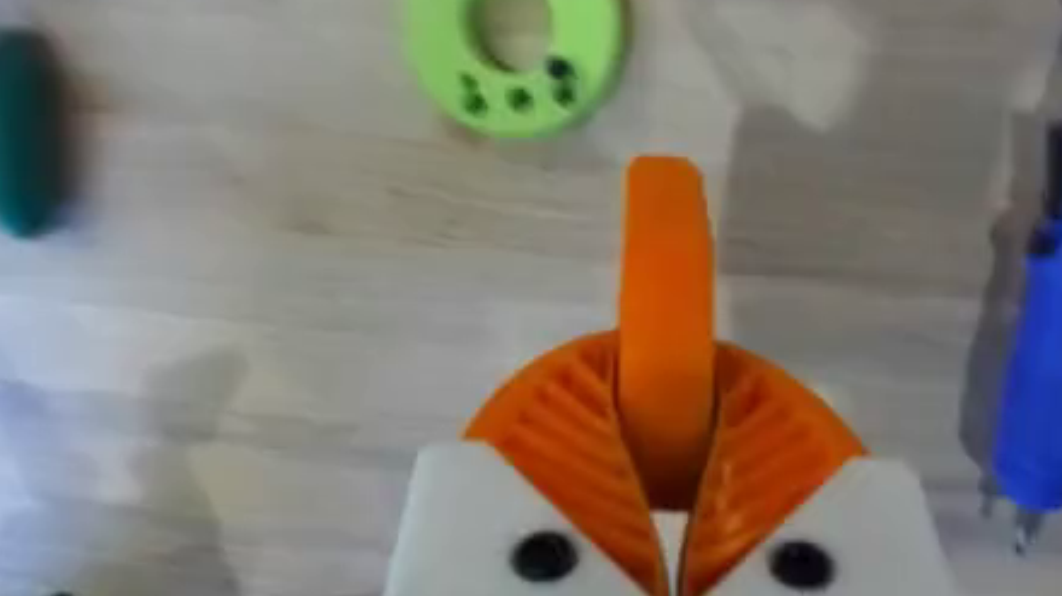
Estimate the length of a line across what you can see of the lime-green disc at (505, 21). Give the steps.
Physical span ≈ 8.9 cm
Edges: (404, 21), (623, 21)
Span in pixels = 623 - 404 = 219 px
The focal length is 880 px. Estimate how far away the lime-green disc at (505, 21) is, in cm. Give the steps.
Distance = focal length × physical span / span in pixels = 880 × 8.9 / 219 = 35.8 cm
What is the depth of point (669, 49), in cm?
36.2
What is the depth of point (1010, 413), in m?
0.352
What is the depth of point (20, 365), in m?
0.445
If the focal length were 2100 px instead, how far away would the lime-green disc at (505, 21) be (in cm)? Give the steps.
Distance = focal length × physical span / span in pixels = 2100 × 8.9 / 219 = 85.3 cm
